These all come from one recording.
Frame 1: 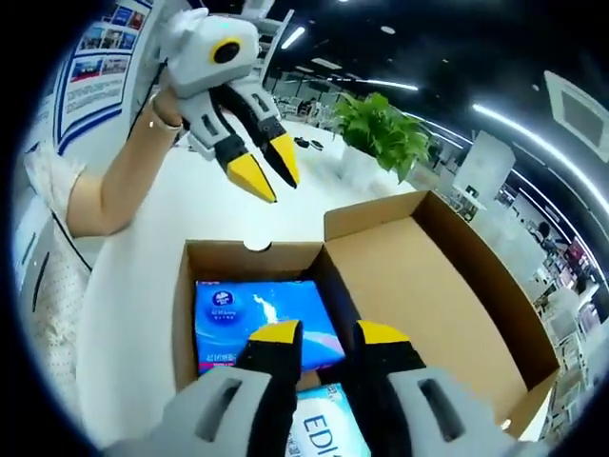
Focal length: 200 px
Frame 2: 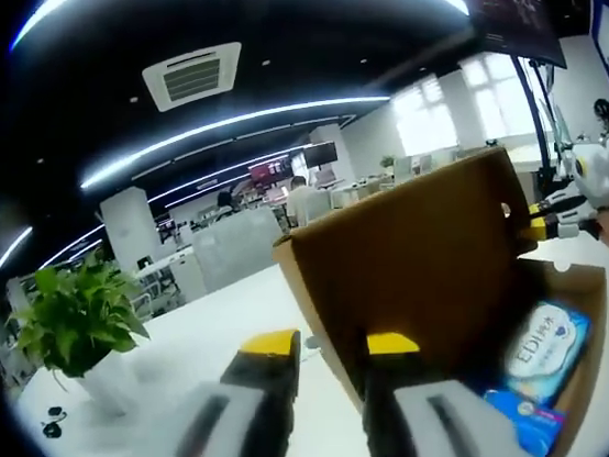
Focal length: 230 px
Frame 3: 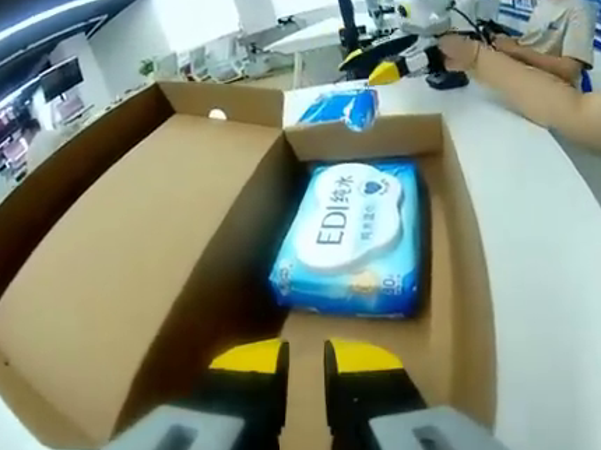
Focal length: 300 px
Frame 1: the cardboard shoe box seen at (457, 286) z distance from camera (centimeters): 17
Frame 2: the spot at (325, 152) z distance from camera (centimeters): 367
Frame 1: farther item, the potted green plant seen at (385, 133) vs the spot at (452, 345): potted green plant seen at (385, 133)
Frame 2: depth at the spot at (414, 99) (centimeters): 415
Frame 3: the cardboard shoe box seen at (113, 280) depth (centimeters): 15
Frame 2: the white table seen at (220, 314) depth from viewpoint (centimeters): 64
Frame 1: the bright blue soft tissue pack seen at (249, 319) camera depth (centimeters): 16
